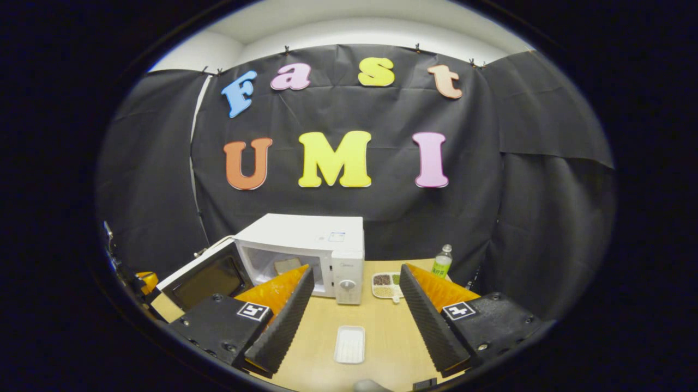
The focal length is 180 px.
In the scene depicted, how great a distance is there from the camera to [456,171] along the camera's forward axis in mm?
763

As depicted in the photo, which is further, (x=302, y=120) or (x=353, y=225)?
(x=302, y=120)

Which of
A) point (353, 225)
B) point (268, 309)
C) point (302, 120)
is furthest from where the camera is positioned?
point (302, 120)

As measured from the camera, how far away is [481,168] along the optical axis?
2.390ft

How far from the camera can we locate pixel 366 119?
77.2 cm

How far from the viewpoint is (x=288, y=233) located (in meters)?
0.513

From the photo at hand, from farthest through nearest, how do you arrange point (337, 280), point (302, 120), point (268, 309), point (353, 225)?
point (302, 120) > point (353, 225) > point (337, 280) > point (268, 309)

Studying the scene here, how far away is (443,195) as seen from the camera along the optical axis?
0.796 meters

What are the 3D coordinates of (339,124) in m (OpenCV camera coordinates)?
(-0.060, -0.415, 0.781)

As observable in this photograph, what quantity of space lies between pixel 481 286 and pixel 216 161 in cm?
187.4

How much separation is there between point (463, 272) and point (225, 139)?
173.9 centimetres

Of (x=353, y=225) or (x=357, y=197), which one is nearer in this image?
(x=353, y=225)

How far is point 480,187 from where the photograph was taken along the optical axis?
750 millimetres

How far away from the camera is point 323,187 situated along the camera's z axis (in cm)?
84.0

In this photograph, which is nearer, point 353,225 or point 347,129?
point 353,225

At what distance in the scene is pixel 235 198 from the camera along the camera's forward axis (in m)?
0.836

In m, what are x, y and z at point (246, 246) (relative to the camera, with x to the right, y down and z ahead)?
(-0.323, 0.162, 0.448)

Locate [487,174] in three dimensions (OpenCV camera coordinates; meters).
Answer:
(0.735, -0.155, 0.723)

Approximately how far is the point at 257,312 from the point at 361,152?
81.3 centimetres

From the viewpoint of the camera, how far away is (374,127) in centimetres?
77.8

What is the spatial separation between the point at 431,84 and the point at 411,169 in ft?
1.916

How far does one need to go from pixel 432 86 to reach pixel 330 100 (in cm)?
56.6

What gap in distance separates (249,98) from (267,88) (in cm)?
12.1
